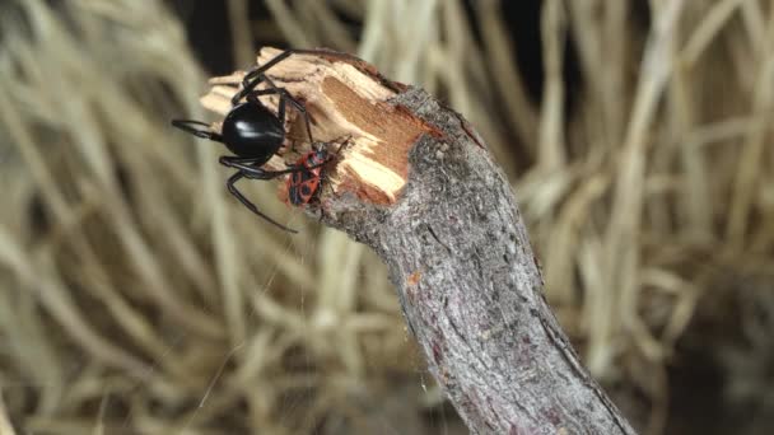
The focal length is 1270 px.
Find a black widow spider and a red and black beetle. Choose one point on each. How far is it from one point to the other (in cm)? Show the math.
Black widow spider: at (253, 132), depth ≈ 21.2 cm
Red and black beetle: at (306, 177), depth ≈ 19.8 cm
Offset across the image ≈ 1.2 cm
Depth offset = 21.2 - 19.8 = 1.4 cm
Total distance = √(offset across the image² + depth offset²) = √(1.2² + 1.4²) = 1.8 cm
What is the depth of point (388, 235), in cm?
18.8
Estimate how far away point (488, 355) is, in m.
0.185
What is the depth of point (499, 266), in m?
0.186
